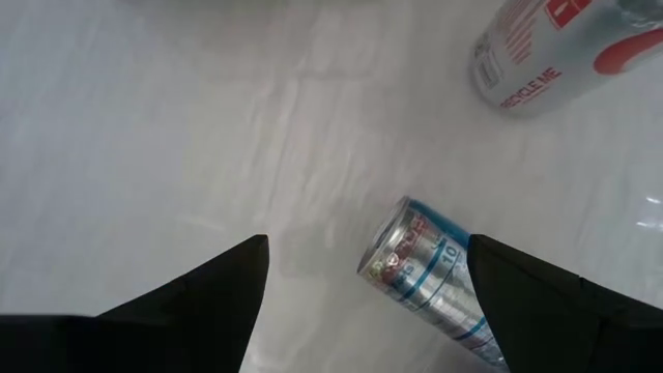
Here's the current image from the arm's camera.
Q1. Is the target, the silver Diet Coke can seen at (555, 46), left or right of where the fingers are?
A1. That's right.

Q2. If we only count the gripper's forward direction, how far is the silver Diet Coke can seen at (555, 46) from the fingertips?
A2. Around 55 millimeters to go.

